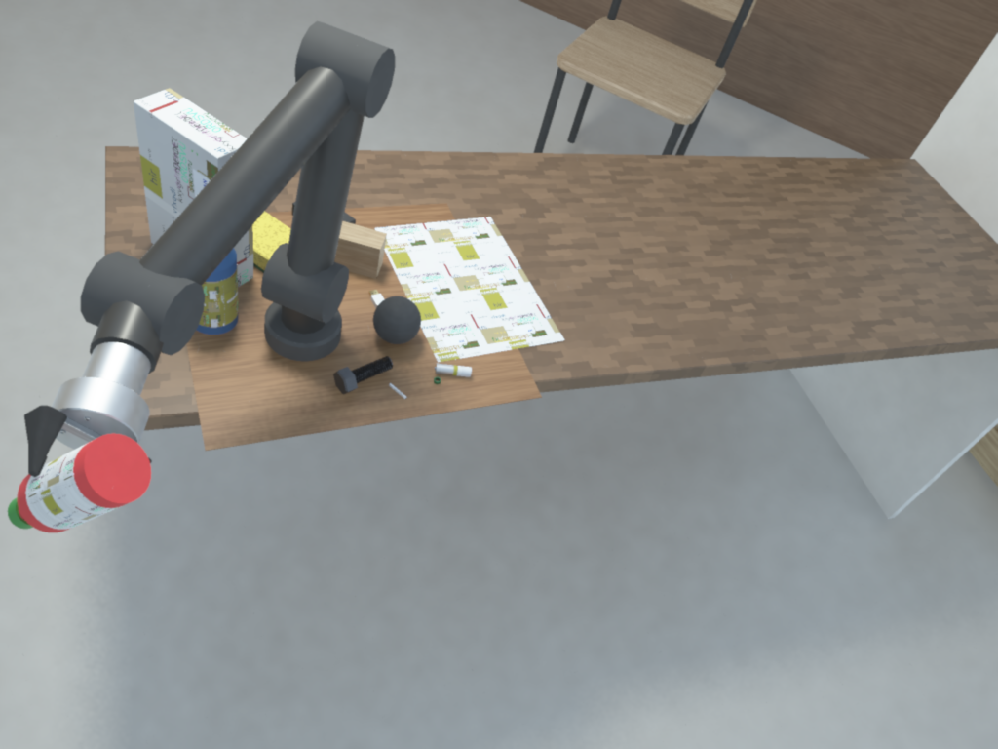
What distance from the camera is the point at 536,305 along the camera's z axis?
127.9 cm

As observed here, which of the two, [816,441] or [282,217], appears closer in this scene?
[282,217]

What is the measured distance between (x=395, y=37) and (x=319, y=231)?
2.451 meters

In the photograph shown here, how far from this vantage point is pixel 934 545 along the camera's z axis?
80.54 inches

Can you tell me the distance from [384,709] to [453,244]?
858 mm

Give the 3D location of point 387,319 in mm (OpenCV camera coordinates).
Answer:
(-153, -76, 1111)

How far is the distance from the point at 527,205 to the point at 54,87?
1.847 meters

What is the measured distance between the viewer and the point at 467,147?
2.761 m

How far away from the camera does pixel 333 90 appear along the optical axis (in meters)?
0.875

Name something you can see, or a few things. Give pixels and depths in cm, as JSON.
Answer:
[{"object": "bolt", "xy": [360, 374], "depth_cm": 108.0}, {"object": "bottle", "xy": [82, 485], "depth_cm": 63.1}]

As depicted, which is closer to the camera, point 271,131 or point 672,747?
point 271,131

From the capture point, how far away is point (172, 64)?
270.2 cm

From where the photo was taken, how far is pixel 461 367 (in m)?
1.139

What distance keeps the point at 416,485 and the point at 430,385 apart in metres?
0.748

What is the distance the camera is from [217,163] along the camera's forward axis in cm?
98.5

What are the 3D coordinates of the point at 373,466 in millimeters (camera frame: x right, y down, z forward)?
(-284, 209, 1835)

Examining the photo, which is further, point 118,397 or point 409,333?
point 409,333

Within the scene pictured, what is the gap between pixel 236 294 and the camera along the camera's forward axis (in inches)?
42.51
